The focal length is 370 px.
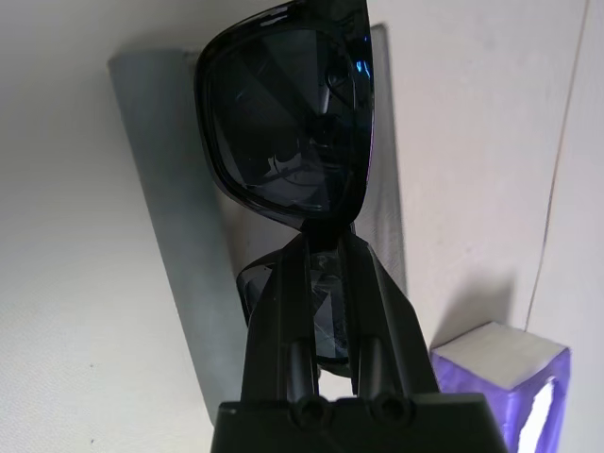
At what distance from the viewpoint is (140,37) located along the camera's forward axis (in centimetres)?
13.7

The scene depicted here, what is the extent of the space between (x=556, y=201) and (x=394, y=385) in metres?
0.315

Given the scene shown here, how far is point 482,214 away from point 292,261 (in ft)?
0.670

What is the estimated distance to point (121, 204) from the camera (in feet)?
0.481

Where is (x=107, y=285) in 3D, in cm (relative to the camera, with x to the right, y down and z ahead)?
(-7.8, 2.5, 15.0)

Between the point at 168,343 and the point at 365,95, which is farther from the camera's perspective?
the point at 168,343

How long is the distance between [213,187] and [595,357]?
20.13 inches

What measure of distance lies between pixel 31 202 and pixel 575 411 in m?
0.584

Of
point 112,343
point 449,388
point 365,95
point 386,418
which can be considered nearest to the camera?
point 386,418

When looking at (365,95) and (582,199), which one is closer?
(365,95)

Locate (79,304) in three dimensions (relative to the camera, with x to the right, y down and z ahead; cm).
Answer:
(-8.7, 3.1, 14.6)

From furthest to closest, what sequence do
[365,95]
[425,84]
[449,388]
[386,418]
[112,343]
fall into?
1. [449,388]
2. [425,84]
3. [112,343]
4. [365,95]
5. [386,418]

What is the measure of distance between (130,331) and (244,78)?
4.58 inches

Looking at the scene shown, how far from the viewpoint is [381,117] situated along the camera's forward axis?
0.194 meters

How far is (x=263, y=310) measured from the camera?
9.5cm

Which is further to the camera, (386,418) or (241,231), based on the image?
(241,231)

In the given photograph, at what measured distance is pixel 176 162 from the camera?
154 mm

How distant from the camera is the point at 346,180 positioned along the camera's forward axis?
0.394ft

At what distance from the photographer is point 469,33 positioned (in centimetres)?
21.7

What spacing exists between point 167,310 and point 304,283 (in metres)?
0.090

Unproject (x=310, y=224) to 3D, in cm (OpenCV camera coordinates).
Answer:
(0.5, 0.0, 12.7)

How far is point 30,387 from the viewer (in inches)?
5.64

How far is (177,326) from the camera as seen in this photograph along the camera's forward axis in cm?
17.1
